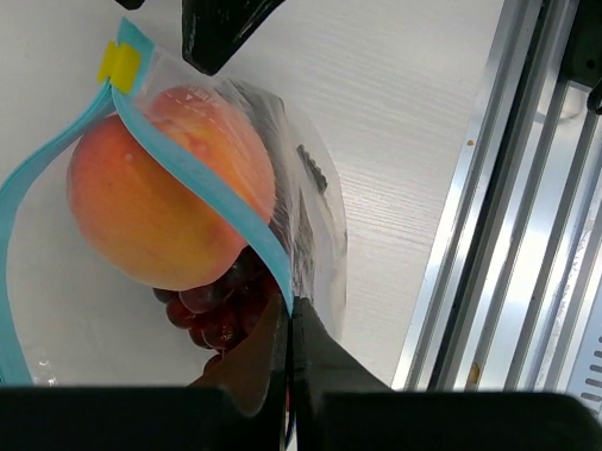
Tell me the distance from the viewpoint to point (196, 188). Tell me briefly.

The estimated depth of point (196, 188) from the camera is 0.143 meters.

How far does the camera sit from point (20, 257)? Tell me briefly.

The range from the camera to point (20, 257) is 0.288 meters.

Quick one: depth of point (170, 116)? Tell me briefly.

The range from the camera to point (170, 116) is 0.168 meters.

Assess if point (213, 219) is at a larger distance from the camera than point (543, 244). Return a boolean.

false

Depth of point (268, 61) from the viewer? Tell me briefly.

Seen from the camera, point (268, 61) lies at a depth of 0.306 meters.

